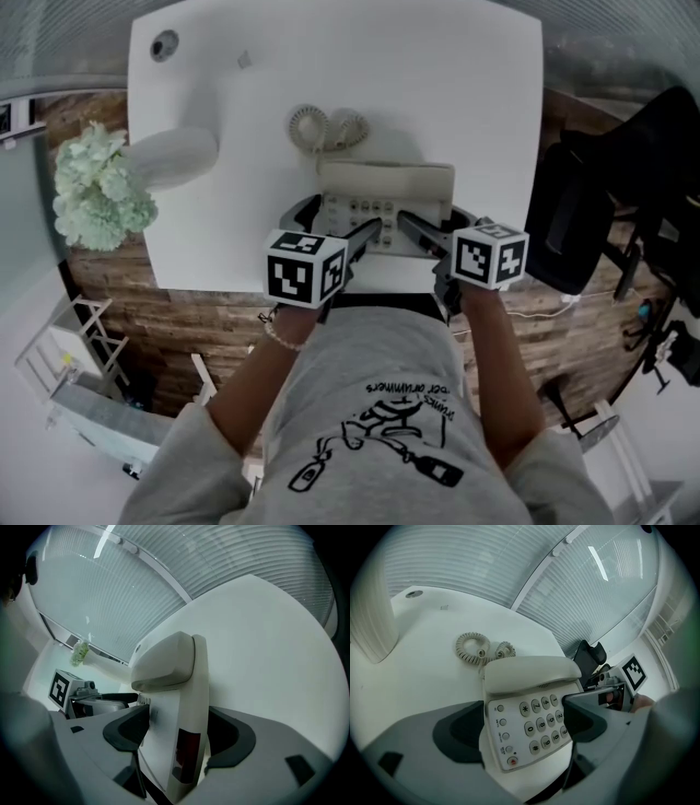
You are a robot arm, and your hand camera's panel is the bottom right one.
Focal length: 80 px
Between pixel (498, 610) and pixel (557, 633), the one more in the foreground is pixel (498, 610).
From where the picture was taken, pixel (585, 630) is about 630 mm away.
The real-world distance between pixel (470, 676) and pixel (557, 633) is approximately 649 mm.
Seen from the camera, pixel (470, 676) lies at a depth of 128 mm.
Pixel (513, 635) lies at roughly 247 mm from the camera.
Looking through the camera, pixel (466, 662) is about 134 mm away.
